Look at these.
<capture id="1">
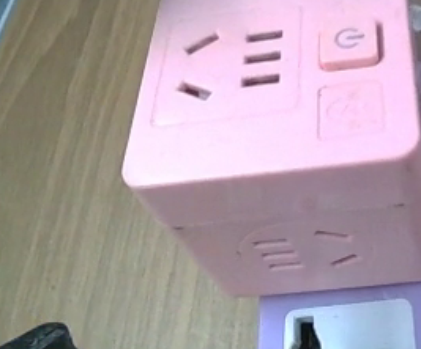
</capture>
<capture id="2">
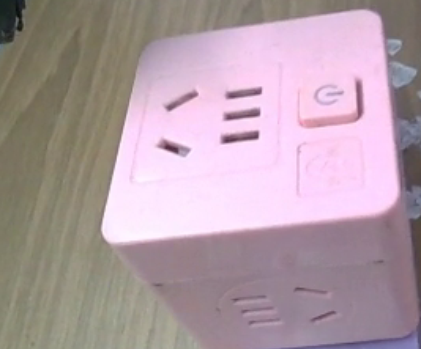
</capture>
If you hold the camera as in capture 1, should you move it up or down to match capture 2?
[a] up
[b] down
[a] up
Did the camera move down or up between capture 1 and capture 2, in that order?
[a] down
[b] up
[b] up
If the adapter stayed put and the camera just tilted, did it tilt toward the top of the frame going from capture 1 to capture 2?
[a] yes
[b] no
[a] yes
